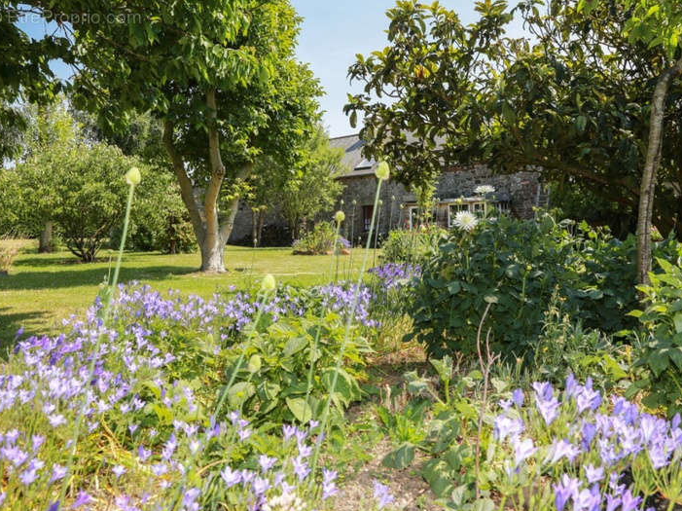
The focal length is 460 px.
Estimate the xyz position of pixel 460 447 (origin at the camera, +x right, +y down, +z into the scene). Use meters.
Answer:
(0.47, 0.75, 1.81)

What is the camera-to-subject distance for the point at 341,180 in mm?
26546

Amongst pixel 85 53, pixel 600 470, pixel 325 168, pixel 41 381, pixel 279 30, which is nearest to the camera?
pixel 600 470

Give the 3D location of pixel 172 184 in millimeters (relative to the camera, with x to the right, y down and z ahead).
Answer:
(-6816, -2877, 18867)

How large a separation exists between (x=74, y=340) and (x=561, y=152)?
4.59m

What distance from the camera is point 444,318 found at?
10.6ft

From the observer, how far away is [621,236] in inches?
299

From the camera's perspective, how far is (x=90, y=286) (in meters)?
8.44

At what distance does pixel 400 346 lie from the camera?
13.4 feet

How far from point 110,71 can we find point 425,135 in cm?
364

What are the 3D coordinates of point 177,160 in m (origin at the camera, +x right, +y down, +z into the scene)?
(-3.80, -2.21, 10.82)

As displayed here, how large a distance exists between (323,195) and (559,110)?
2136 cm

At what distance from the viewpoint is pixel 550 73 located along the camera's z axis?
4.09 metres

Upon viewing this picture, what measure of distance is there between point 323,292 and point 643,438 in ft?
9.65

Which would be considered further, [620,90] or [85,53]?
[85,53]

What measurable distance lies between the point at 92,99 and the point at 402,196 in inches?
729

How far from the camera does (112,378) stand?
215cm

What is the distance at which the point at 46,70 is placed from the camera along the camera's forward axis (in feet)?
17.2

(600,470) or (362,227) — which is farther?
(362,227)

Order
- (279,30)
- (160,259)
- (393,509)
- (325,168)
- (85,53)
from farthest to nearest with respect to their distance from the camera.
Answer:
(325,168)
(160,259)
(279,30)
(85,53)
(393,509)

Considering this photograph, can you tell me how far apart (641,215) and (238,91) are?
8.76 m

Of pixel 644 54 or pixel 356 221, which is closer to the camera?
pixel 644 54

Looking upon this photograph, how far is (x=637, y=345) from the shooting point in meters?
2.59
